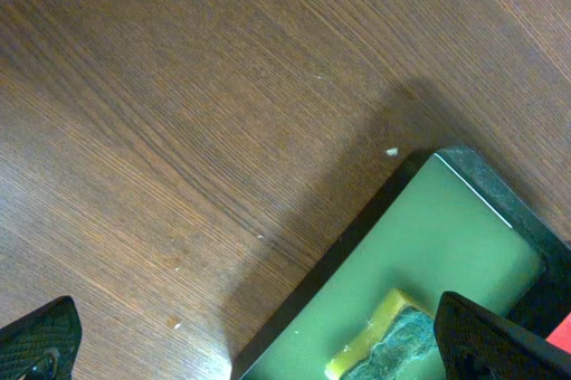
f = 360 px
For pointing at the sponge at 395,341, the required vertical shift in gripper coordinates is down.
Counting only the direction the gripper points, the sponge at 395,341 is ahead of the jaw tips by 0.137 m.
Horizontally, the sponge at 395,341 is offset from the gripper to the right.
